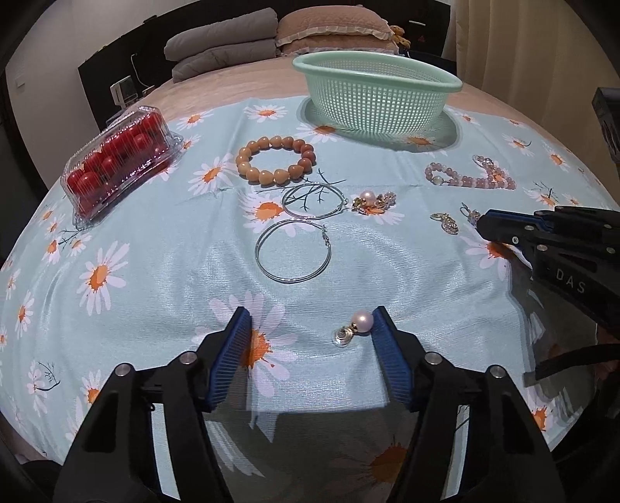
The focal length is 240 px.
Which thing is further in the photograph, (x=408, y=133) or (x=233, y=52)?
(x=233, y=52)

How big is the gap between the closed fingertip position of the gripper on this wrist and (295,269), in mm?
26

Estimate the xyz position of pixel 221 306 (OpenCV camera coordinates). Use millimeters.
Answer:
(-47, 29, 118)

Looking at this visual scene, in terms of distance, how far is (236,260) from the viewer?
0.14 m

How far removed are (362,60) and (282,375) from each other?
41.0cm

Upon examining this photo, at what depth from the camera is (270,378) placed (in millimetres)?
97

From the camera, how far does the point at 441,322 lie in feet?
0.35

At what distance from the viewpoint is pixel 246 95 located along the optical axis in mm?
362

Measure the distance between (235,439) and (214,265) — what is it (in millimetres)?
97

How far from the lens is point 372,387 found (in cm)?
9.2

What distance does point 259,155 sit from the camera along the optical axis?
0.21m

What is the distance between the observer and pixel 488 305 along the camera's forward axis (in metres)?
0.11

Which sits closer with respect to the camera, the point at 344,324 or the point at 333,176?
the point at 344,324

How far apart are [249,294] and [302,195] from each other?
87 mm

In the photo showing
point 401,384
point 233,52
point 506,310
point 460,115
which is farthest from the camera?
point 233,52

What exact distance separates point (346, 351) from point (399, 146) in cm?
20.5

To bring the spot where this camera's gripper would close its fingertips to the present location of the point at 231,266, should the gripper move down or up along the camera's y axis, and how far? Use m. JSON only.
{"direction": "up", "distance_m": 0.026}

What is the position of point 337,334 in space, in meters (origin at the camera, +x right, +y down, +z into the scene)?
(0.013, 0.039, 0.108)

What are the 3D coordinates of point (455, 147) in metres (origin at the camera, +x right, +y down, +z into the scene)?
(0.169, -0.121, 0.220)

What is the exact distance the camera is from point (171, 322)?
113 mm

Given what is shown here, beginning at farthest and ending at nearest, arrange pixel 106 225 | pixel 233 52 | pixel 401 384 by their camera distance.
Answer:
1. pixel 233 52
2. pixel 106 225
3. pixel 401 384

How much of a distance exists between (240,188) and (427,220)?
0.14 metres

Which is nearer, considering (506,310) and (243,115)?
(506,310)

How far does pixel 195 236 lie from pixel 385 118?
207 millimetres

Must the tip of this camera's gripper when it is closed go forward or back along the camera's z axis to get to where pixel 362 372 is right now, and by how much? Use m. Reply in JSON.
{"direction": "back", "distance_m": 0.034}

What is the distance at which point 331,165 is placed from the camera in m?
0.20

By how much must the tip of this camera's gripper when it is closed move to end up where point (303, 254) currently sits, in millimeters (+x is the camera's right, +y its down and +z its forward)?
(-4, -34, 8)
